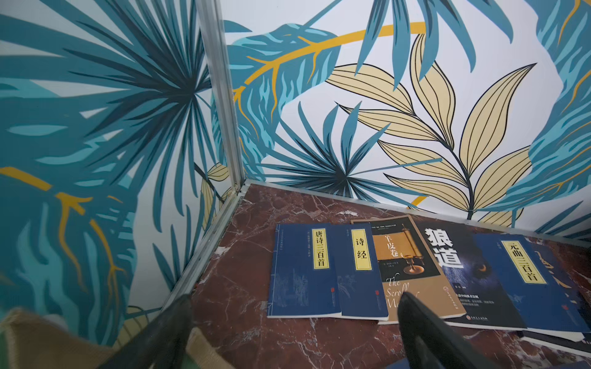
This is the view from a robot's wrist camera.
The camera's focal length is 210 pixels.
length of the navy book at [302, 287] = 7.1 inches
width of the blue book at [362, 299] = 3.3 inches
estimated width of the navy book at [302, 287] = 5.0 inches
